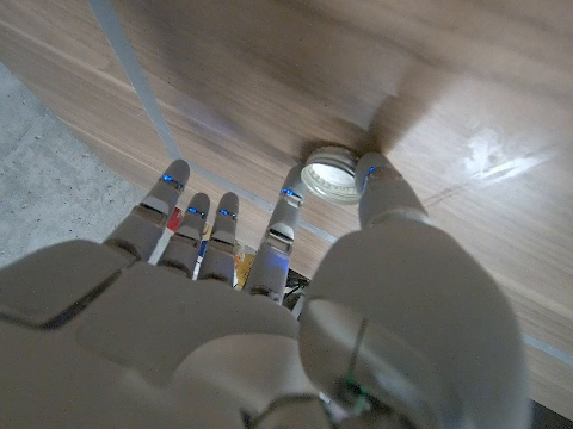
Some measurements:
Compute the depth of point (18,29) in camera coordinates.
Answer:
Somewhere near 19.5 centimeters.
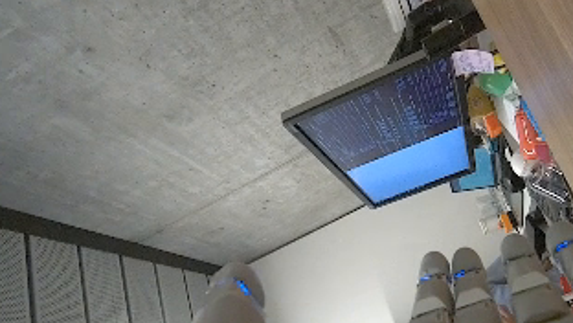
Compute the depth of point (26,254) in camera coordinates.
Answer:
Somewhere near 165.3 centimeters.
